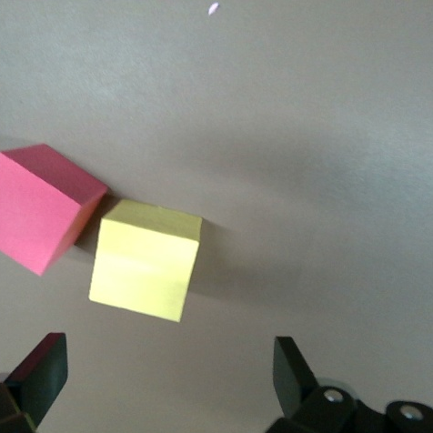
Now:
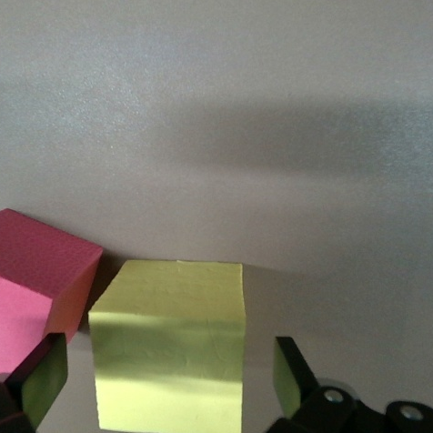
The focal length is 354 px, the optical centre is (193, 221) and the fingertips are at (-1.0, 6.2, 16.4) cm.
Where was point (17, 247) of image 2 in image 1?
[55, 169]
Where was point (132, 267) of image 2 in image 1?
[128, 203]
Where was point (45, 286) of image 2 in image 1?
[75, 197]
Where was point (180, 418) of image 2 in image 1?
[143, 299]
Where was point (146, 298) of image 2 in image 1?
[138, 220]
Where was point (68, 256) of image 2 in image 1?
[87, 185]
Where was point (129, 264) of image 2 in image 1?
[126, 201]
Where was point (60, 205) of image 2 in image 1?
[84, 149]
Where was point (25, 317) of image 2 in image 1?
[59, 213]
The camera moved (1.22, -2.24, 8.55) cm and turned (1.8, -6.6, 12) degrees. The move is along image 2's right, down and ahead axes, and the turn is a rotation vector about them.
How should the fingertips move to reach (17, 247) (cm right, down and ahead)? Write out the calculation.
In image 1: (55, 169)
Lens distortion: small
Without the rotation = (55, 169) rotated by (-1.8, 6.6, -12) degrees = (94, 206)
Parallax in x = 94 − 17 = 77 px
Pixels from centre = 94 − 193 = -99 px
Depth = (focal length × move right − pixels from centre × move ahead) ÷ parallax = (354 × 1.22 − (-99) × 8.55) ÷ 77 = (431.88 − (-846.45)) ÷ 77 = 1278.33 ÷ 77 = 16.6 cm
Right of the camera = (x − centre x) × depth ÷ focal length = (17 − 193) × 16.6 ÷ 354 = -8.3 cm
Down from the camera = (y − centre y) × depth ÷ focal length = (247 − 221) × 16.6 ÷ 354 = 1.2 cm
From the fingertips = (right, down, depth) − fingertips = (-8.3, 1.2, 16.6) − (-1.0, 6.2, 16.4) = (-7.3, -5.0, 0.2) cm
Between the fingers? no
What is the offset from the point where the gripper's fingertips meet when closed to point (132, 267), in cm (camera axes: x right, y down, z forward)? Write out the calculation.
In image 1: (128, 203)
Lens distortion: small
Without the rotation = (128, 203) rotated by (-1.8, 6.6, -12) degrees = (168, 224)
Parallax in y = 224 − 267 = -43 px
Pixels from centre = 224 − 221 = 3 px
Depth = (focal length × move down − pixels from centre × move ahead) ÷ parallax = (354 × (-2.24) − 3 × 8.55) ÷ (-43) = (-792.96 − 25.65) ÷ (-43) = -818.61 ÷ (-43) = 19.0 cm
Right of the camera = (x − centre x) × depth ÷ focal length = (132 − 193) × 19.0 ÷ 354 = -3.3 cm
Down from the camera = (y − centre y) × depth ÷ focal length = (267 − 221) × 19.0 ÷ 354 = 2.5 cm
From the fingertips = (right, down, depth) − fingertips = (-3.3, 2.5, 19.0) − (-1.0, 6.2, 16.4) = (-2.3, -3.7, 2.6) cm
Between the fingers? no
